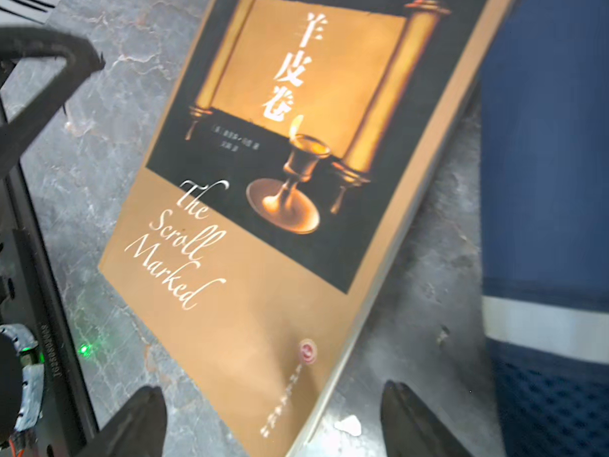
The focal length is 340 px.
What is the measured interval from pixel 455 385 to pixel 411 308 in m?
0.03

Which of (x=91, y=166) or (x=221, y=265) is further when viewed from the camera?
(x=91, y=166)

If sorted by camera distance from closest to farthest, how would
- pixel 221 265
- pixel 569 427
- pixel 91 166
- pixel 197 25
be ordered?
1. pixel 569 427
2. pixel 221 265
3. pixel 197 25
4. pixel 91 166

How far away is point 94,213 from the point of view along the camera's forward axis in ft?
0.70

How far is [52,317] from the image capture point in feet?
0.71

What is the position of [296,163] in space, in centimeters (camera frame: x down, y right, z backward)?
(-2.6, -0.5, -14.4)

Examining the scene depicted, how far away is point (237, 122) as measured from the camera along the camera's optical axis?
6.31 inches

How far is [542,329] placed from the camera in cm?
9.0

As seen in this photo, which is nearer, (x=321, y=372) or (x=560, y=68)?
(x=560, y=68)

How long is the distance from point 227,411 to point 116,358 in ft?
0.33

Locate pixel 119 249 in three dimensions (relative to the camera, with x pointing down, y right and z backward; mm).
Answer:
(11, -106, -182)

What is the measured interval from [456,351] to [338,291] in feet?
0.16

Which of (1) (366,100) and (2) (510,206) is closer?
(2) (510,206)

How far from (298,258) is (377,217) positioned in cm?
3.4

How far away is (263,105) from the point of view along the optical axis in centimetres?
15.5

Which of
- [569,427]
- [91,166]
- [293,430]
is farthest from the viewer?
[91,166]

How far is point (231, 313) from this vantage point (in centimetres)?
14.4

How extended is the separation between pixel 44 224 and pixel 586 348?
301 mm

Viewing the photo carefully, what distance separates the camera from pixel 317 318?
0.13 m

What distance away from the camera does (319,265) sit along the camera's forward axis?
0.13 meters

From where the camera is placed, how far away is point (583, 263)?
3.45 inches

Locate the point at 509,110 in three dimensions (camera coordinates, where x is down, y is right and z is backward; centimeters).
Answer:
(-3.2, 5.8, -10.1)

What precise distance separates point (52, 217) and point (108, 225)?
0.06 meters
